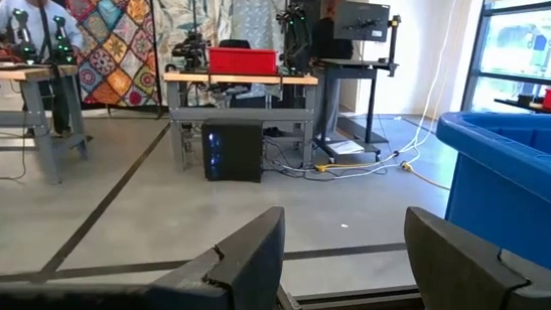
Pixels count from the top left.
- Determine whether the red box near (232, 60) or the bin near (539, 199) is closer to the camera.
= bin
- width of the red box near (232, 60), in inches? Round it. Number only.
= 8
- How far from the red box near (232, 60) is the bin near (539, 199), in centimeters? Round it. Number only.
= 271
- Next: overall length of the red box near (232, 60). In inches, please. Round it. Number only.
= 21
